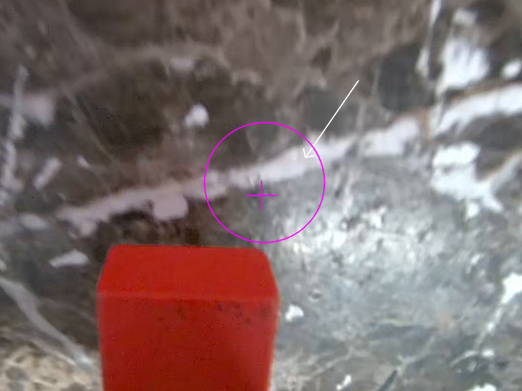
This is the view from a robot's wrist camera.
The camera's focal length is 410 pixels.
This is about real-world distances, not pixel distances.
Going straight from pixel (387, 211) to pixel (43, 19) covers 8.5 cm.
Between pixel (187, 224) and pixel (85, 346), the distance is 4.3 cm.
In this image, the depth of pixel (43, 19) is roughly 7.5 cm.
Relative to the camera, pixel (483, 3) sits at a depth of 9.1 cm.
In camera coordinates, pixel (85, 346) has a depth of 10.4 cm.
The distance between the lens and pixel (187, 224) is 9.6 cm.
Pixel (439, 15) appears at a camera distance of 9.0 cm.
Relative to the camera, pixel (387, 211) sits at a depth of 10.4 cm.
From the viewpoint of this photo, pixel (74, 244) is 9.3 cm away.
